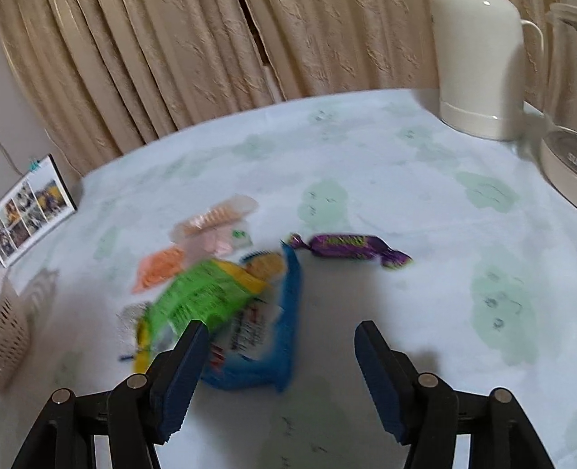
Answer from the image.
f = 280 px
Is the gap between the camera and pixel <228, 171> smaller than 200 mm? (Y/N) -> N
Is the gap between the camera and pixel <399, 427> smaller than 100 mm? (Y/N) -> Y
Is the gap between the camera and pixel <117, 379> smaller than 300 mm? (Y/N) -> Y
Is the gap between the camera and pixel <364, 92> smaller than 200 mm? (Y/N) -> N
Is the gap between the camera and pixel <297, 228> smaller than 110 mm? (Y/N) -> N
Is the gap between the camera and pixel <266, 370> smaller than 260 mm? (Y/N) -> Y
